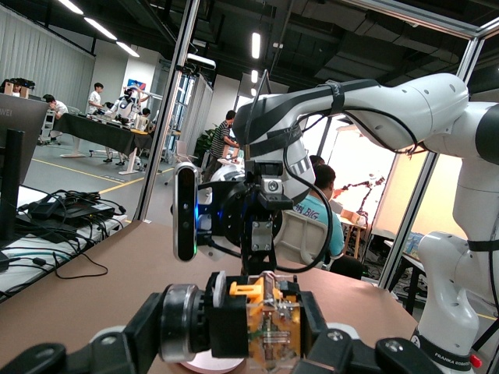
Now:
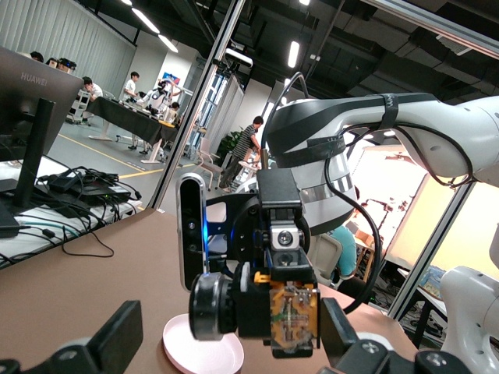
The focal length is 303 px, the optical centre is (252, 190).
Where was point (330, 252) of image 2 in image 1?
[317, 234]
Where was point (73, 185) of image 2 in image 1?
[55, 209]
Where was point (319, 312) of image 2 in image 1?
on the gripper
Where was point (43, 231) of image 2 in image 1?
[33, 260]
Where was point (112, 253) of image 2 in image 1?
[106, 270]
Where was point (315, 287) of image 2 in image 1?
moved
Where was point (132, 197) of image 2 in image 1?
[116, 212]
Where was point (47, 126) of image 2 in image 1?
[20, 156]
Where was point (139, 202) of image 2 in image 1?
[125, 216]
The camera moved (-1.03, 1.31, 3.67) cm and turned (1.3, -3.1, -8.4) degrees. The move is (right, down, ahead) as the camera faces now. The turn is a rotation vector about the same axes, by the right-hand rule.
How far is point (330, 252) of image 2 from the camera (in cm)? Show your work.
Same point in image 1: (317, 234)
Lens distortion: small
With the camera's turn undone = (317, 234) rotated by (-1.3, 3.1, 8.4) degrees = (327, 252)
Shift in x = 327 - 330 = -3 px, too small to triangulate
Depth by eye ≈ 183.4 cm
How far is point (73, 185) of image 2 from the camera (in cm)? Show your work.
Same point in image 1: (55, 209)
Lens distortion: small
With the camera's turn undone = (55, 209) rotated by (-1.3, 3.1, 8.4) degrees = (76, 188)
Shift in x = 76 - 73 = 3 px, too small to triangulate
Depth by eye ≈ 108.5 cm
